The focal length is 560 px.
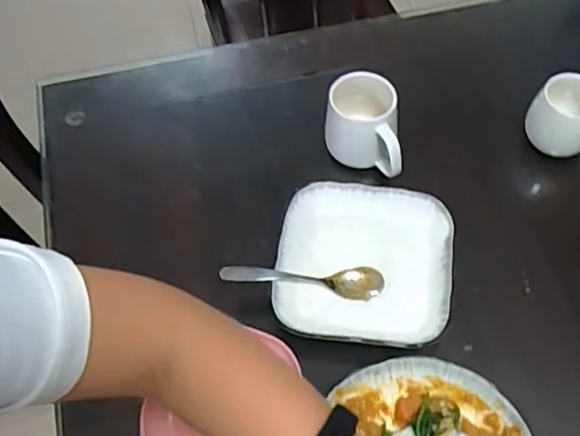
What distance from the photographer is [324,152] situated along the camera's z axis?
745 millimetres

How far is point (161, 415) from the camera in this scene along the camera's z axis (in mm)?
538

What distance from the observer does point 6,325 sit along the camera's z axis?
0.271 metres

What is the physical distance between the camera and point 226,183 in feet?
2.460

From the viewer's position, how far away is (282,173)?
2.459 ft

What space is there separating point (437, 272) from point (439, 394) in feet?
0.460

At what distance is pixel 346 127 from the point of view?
68.0 centimetres

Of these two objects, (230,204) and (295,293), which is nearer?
(295,293)

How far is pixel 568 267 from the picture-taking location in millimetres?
668

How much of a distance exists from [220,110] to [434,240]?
360 millimetres

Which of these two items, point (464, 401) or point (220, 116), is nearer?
point (464, 401)

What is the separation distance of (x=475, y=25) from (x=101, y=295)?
2.479 feet

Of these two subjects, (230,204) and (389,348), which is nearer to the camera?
(389,348)

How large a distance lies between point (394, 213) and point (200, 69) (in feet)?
1.217

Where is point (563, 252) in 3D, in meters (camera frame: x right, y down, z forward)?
(0.351, 0.044, 0.678)

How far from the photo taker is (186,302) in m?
0.366

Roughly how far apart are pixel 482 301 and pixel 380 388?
0.175 m

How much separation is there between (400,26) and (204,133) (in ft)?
1.133

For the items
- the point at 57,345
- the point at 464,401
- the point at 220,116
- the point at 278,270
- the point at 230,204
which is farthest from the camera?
the point at 220,116

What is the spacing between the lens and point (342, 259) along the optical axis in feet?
2.130

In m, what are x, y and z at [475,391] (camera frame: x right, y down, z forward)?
(0.186, 0.173, 0.526)

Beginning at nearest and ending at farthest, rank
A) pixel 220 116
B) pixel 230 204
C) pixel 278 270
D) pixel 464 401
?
pixel 464 401, pixel 278 270, pixel 230 204, pixel 220 116

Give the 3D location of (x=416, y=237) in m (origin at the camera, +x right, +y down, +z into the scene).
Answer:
(0.150, 0.023, 0.639)
